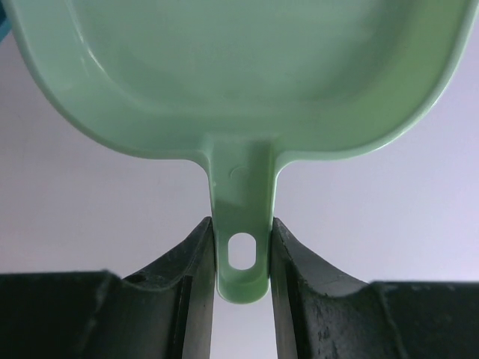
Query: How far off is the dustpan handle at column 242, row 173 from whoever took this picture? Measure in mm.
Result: 116
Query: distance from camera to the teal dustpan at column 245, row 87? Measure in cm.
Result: 12
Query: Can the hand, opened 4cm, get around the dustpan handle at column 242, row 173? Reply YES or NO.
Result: YES
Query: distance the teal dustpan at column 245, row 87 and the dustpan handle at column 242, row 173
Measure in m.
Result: 0.04
